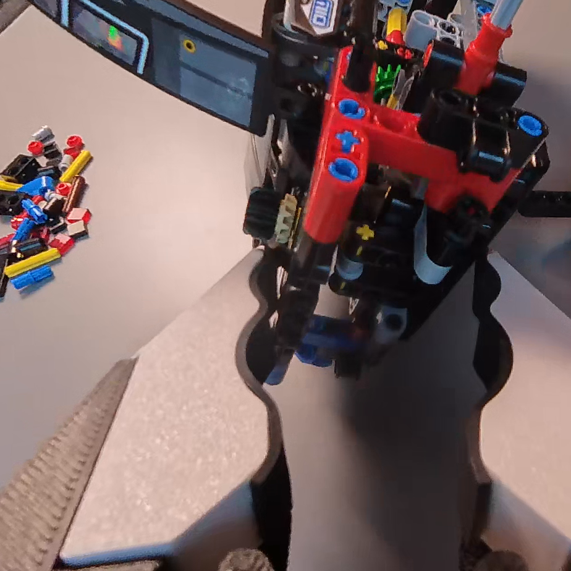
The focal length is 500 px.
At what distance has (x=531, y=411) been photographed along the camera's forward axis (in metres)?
0.075

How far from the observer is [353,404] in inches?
7.00

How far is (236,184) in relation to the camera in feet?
0.851

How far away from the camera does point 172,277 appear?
23.4cm

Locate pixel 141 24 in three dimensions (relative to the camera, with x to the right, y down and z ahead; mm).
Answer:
(-29, -55, 115)

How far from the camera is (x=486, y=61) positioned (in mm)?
103

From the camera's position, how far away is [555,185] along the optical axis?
21.1 centimetres

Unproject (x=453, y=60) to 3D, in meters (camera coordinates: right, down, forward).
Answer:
(0.037, -0.049, 0.104)

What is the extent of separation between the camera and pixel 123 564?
0.065 m

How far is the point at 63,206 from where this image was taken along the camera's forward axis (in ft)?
0.890

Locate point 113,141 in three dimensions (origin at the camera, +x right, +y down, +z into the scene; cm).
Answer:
(-9.0, -7.9, 30.1)

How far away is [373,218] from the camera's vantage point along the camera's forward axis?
0.362 ft
